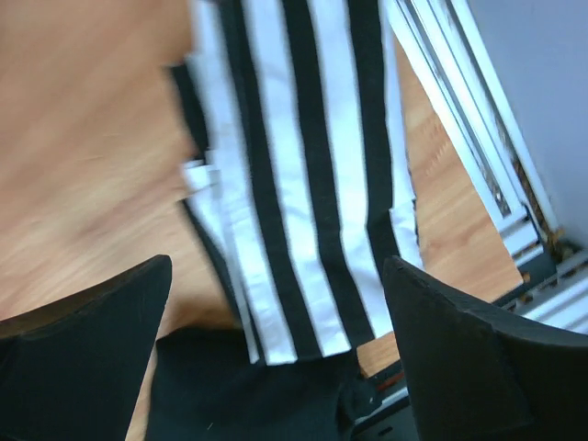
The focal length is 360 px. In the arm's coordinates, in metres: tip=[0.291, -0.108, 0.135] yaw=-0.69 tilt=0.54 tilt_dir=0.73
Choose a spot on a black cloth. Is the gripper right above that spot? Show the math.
Black cloth: pixel (211, 395)
Spot straight below the gripper: (268, 199)
Offset right in the image ~ -0.044 m
Offset up in the image ~ -0.136 m
Image right, in the arm's axes = (cos(yaw), sin(yaw)) = (cos(-0.69), sin(-0.69)) = (0.771, -0.637)
Image up, in the arm's axes = (-sin(yaw), cos(yaw)) = (0.637, 0.771)
Move = offset right * image right + offset up * image up = -0.044 * (0.771, -0.637) + (-0.136) * (0.637, 0.771) = (-0.121, -0.077) m
Goal = tip + move = (0.291, -0.108) + (-0.121, -0.077) = (0.170, -0.185) m
Distance to move = sqrt((-0.121)**2 + (-0.077)**2) = 0.143 m
Lined up (within 0.02 m)? 0.143 >= 0.02, so no
